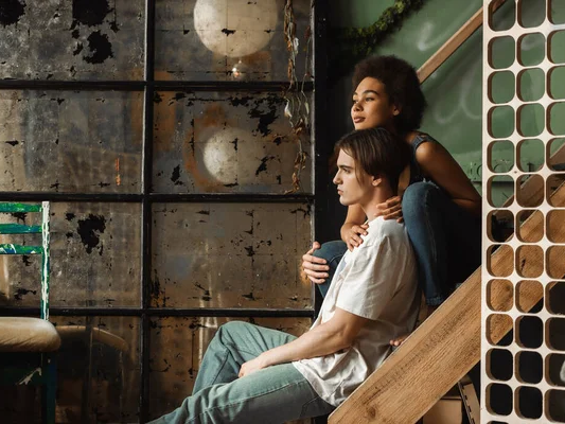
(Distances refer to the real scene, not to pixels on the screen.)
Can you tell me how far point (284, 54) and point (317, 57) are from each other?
0.15 meters

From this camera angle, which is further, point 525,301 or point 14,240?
point 14,240

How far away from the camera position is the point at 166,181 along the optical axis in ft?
11.7

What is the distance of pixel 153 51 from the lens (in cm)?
355

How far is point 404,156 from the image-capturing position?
2.44 meters

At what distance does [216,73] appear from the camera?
356cm

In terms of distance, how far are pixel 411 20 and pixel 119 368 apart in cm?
208

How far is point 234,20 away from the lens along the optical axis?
11.6 feet

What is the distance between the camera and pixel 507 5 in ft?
11.9

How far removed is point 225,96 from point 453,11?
1131 mm

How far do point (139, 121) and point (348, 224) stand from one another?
4.21 feet

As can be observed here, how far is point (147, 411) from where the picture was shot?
3.43m

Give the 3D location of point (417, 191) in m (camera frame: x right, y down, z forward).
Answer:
(0.39, -0.06, 2.26)

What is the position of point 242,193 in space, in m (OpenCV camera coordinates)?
(-0.18, -0.08, 3.53)

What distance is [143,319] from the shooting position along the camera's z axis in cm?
348

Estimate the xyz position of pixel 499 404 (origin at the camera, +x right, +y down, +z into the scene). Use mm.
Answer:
(994, 880, 3604)

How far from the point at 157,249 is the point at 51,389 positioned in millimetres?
952

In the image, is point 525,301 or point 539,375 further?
point 539,375

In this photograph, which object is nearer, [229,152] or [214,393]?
[214,393]

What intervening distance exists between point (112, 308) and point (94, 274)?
18 centimetres

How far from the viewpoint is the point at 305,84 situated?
11.6 ft
